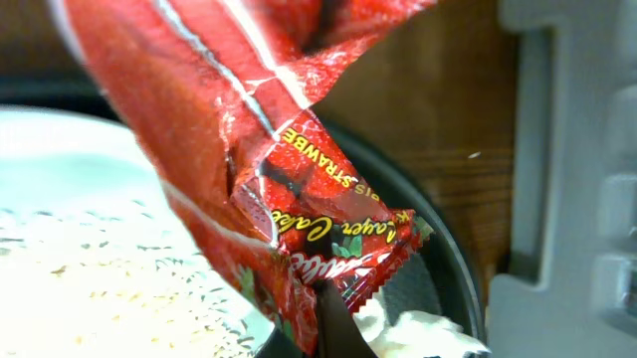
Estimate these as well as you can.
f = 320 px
### For this image, determine the depth of the red strawberry-candy wrapper near (213,70). I need it in centimetres.
10.6

### Sideways distance, fingertips to the red strawberry-candy wrapper near (213,70), in centimetres? Count right as positive.
-3.3

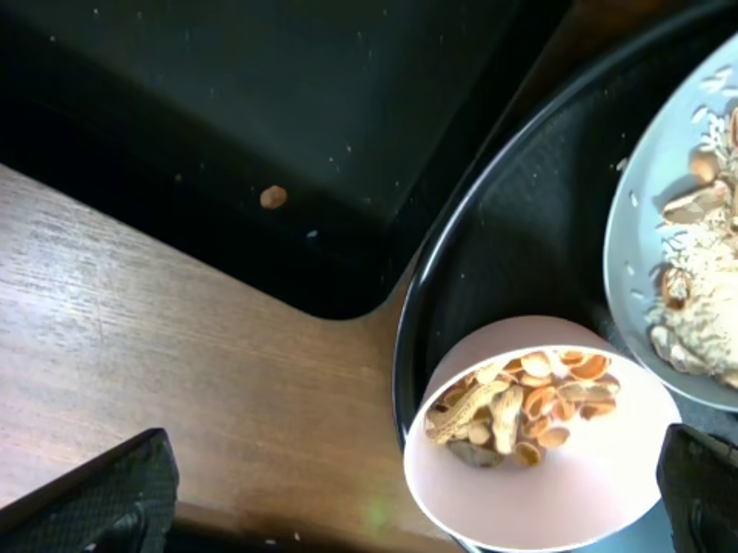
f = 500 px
### For this image, determine the depth of the shallow black tray near (165,105). I need it in centimetres.
20.5

### Sideways distance, fingertips to the shallow black tray near (165,105), in centimetres? Positive means right.
-10.4

